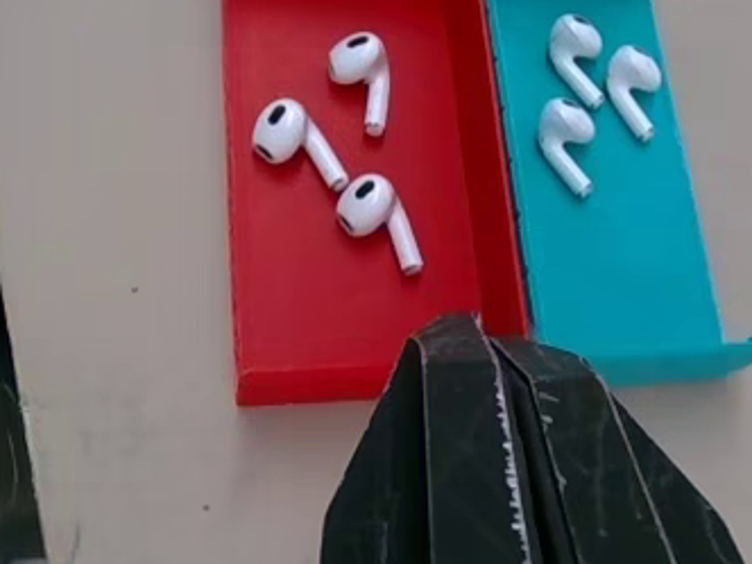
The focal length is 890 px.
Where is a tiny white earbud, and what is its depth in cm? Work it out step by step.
Position in the image: (576, 39)
Endpoints: (574, 14), (577, 93)
Apparent size = √((577 - 574)² + (93 - 14)²) = 79 px
Actual size ≈ 2.5 cm
Distance = focal length × actual size / apparent size = 890 × 2.5 / 79 = 28.2 cm
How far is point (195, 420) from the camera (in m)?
0.235
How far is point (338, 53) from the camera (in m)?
0.267
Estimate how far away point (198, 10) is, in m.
0.275
